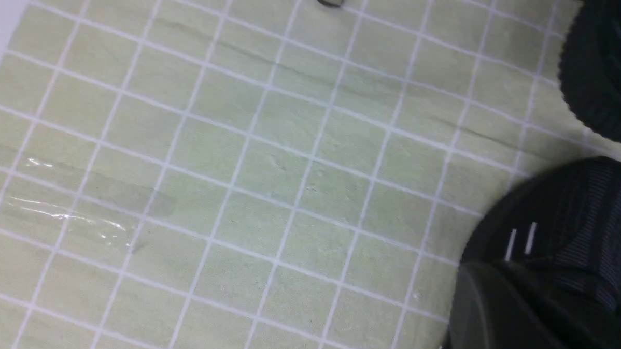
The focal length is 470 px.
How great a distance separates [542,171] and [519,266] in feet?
0.372

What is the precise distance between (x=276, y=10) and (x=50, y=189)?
0.688 ft

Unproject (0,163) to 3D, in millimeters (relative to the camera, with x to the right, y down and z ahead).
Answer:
(-217, -7, 327)

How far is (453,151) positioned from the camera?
35.2 centimetres

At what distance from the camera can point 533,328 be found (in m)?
0.089

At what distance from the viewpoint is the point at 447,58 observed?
0.365 m

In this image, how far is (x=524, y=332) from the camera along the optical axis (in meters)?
0.088

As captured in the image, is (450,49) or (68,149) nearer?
(68,149)

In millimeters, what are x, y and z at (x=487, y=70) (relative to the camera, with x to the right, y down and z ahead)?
(137, -80, 366)

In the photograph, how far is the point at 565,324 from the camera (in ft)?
0.296

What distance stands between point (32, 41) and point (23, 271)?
0.543ft

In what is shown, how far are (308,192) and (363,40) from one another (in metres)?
0.126

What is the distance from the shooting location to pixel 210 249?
1.074ft

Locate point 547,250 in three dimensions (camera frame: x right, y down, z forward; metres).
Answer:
(0.145, 0.047, 0.289)

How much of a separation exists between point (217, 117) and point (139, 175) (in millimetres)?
70

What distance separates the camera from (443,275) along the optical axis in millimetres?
336

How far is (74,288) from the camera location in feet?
1.040

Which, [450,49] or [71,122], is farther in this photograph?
[450,49]

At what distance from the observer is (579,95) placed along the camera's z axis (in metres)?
0.285

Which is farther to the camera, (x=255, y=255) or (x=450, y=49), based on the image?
(x=450, y=49)

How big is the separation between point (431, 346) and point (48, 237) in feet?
0.902
